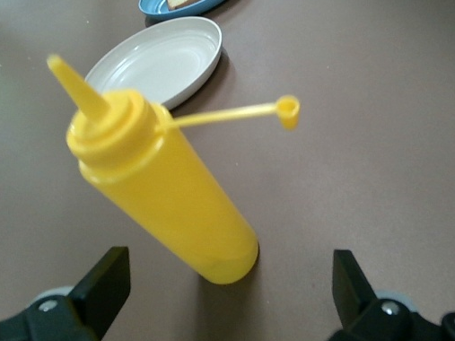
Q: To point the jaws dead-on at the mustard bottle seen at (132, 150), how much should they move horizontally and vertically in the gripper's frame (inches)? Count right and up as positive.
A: (-2, 2)
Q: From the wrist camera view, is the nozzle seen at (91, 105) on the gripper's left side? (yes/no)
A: Yes.
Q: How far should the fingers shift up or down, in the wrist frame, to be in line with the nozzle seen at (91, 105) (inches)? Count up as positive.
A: 3
